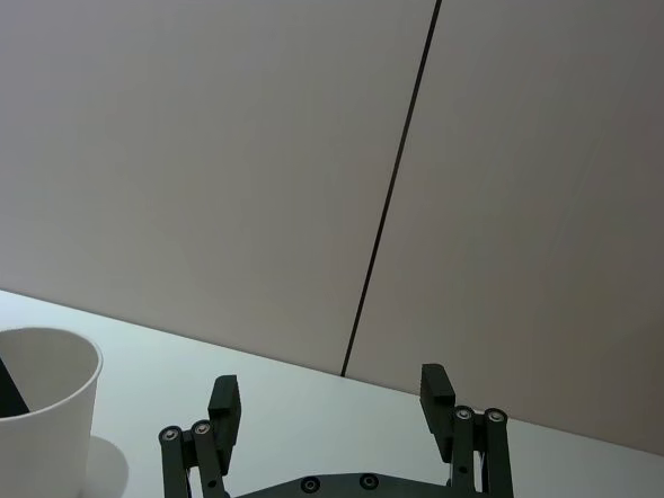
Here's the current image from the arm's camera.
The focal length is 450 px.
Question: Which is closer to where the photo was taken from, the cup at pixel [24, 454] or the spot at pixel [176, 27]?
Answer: The cup at pixel [24, 454] is in front.

